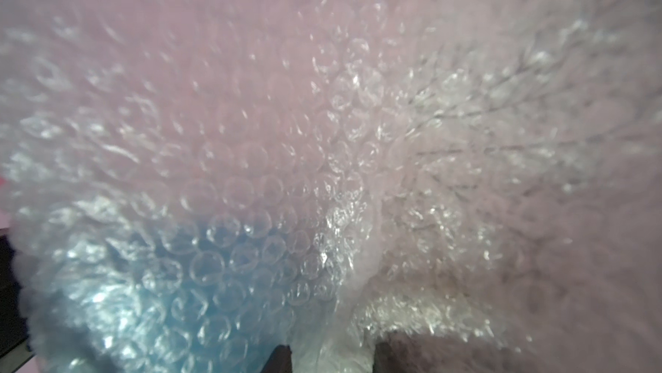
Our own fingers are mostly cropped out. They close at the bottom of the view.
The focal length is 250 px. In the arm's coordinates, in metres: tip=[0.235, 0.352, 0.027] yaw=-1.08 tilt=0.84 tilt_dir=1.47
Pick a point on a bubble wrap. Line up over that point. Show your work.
Bubble wrap: pixel (443, 127)
Spot straight below the gripper: (348, 351)
Offset right in the picture ~ 0.035 m
Offset up in the picture ~ 0.078 m
Picture right, in the arm's axes = (cos(yaw), sin(yaw)) = (cos(-1.08), sin(-1.08)) = (0.471, -0.882)
Picture up, in the arm's axes = (-sin(yaw), cos(yaw)) = (0.882, 0.471)
Move = offset right * picture right + offset up * picture up = 0.035 * (0.471, -0.882) + 0.078 * (0.882, 0.471) = (0.085, 0.006) m
Target = tip + move = (0.235, 0.352) + (0.085, 0.006) = (0.320, 0.358) m
Length of the move = sqrt(0.085**2 + 0.006**2) = 0.085 m
Lined up before the move (within 0.02 m)? 0.085 >= 0.02, so no
